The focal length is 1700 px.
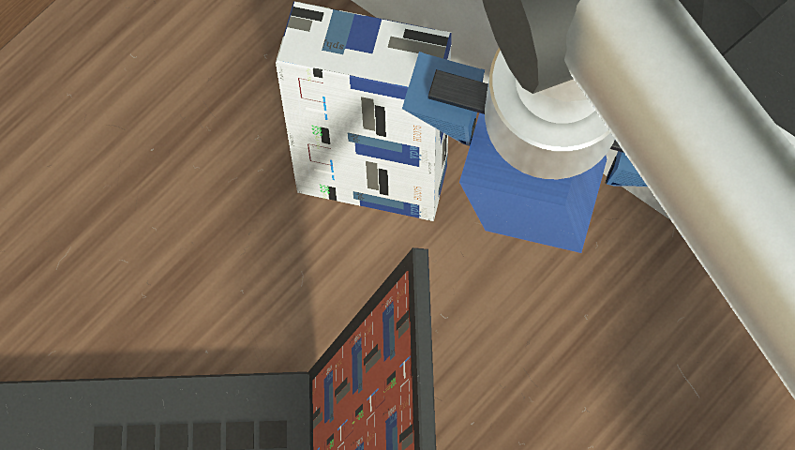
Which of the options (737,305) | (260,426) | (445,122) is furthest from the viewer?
(260,426)

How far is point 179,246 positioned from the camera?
1.039 m

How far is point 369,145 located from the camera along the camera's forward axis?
0.962m

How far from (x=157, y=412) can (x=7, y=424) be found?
8.7 cm

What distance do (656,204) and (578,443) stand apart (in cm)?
15.7

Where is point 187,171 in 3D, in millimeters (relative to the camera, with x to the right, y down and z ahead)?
(-131, -33, 1058)

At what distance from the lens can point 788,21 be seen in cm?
105.8

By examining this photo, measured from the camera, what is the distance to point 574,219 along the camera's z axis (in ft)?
2.914

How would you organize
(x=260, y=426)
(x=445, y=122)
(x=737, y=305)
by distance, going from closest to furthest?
(x=737, y=305) < (x=445, y=122) < (x=260, y=426)

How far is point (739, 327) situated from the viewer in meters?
1.014

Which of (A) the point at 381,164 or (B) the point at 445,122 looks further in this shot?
(A) the point at 381,164

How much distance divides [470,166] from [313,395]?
0.621ft

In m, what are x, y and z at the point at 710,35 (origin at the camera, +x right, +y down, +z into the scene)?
(0.199, -0.121, 1.082)

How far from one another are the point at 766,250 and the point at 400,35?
1.303ft

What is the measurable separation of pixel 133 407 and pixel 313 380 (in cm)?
10.6

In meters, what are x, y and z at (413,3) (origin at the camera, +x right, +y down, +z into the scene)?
(0.010, -0.136, 1.043)

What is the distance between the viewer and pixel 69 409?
3.239 feet

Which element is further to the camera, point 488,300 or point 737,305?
point 488,300

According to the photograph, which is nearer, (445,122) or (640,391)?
(445,122)

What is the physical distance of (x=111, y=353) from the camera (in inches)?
39.86

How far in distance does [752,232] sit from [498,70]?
0.240 meters

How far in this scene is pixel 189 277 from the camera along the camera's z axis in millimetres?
1031

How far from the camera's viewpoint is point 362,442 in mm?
873
